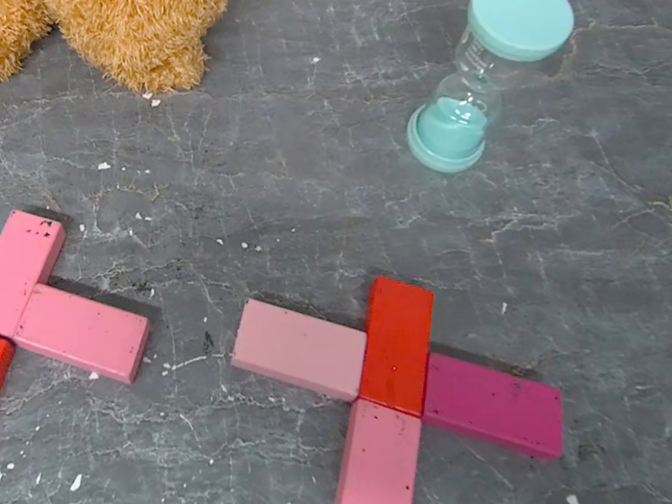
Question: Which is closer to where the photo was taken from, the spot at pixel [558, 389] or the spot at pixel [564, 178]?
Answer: spot at pixel [558, 389]

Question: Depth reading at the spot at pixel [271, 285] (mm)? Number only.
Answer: 310

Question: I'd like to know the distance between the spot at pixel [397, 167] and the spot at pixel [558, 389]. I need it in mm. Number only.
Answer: 132

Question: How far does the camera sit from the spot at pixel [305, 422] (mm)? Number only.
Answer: 288

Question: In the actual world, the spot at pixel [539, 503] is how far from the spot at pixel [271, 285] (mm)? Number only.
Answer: 150

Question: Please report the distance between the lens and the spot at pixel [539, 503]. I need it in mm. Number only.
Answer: 299

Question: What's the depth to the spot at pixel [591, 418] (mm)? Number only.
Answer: 320

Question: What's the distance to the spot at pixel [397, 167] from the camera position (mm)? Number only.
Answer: 354

